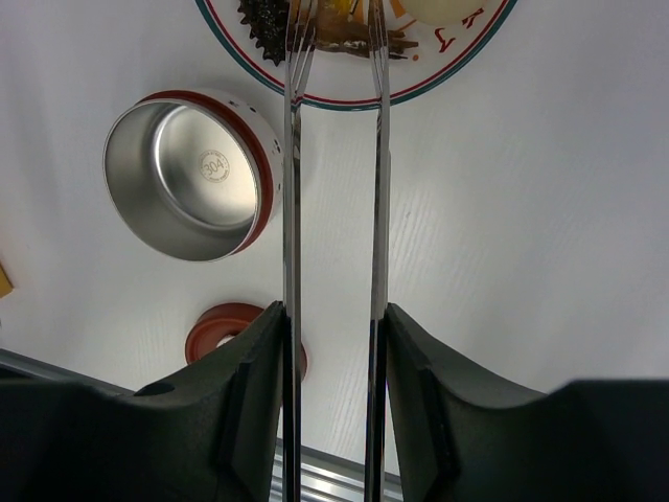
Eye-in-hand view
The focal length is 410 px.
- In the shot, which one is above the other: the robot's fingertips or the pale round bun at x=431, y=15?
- The pale round bun at x=431, y=15
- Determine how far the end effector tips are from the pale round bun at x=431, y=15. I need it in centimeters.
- Approximately 16.8cm
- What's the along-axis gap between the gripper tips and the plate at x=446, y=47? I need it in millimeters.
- Approximately 162mm
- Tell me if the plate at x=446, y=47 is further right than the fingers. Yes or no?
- Yes
